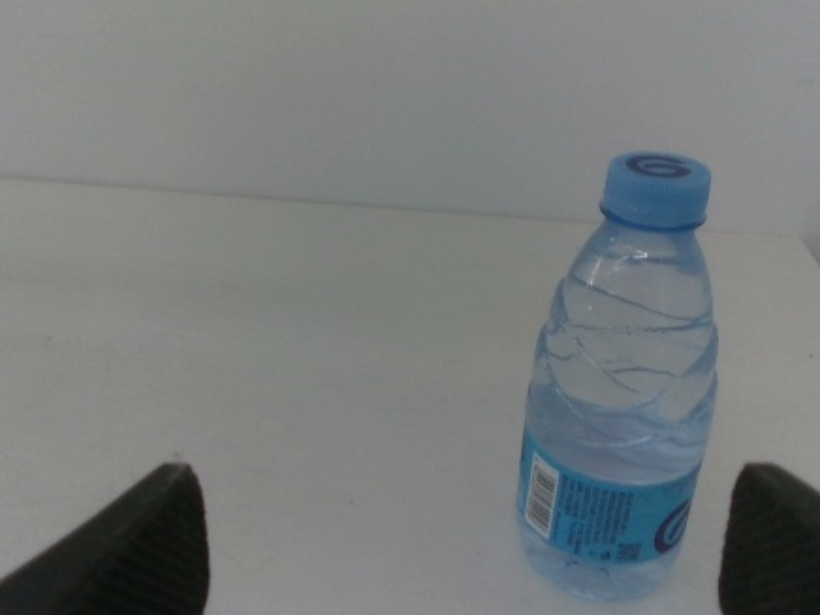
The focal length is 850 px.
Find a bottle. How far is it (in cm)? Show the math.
Pixel: (623, 382)
Edge pixels: (534, 359), (715, 392)
Size in pixels = √((715 - 534)² + (392 - 359)²) = 184 px
Physical size ≈ 6.0 cm
Depth = focal length · physical size / size in pixels = 850 · 6.0 / 184 = 27.7 cm
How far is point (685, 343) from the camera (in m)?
0.263
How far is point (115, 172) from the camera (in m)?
0.653
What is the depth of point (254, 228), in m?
0.584
